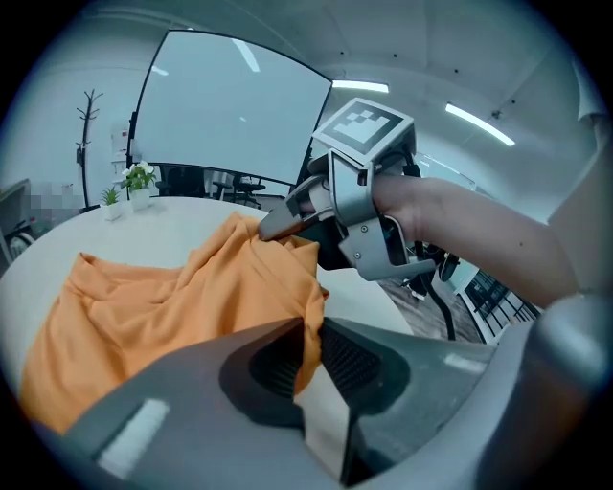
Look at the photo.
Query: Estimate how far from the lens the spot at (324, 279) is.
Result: That's 12.9 in.
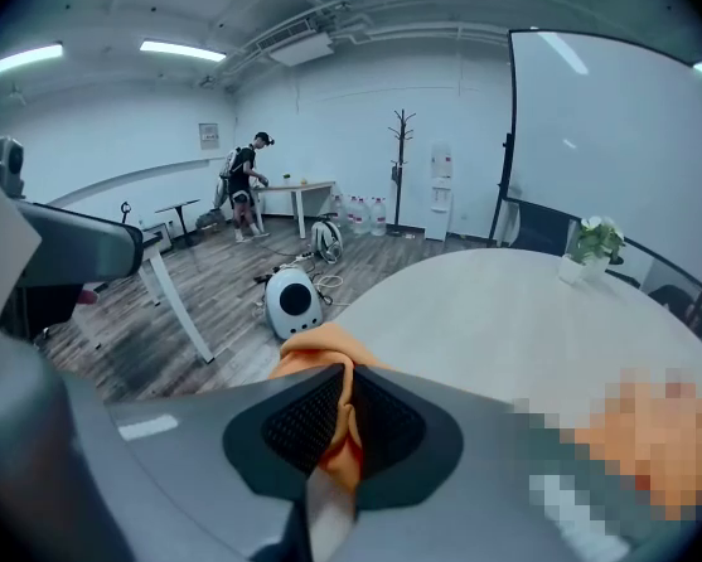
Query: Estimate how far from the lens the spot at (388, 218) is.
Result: That's 109.3 in.
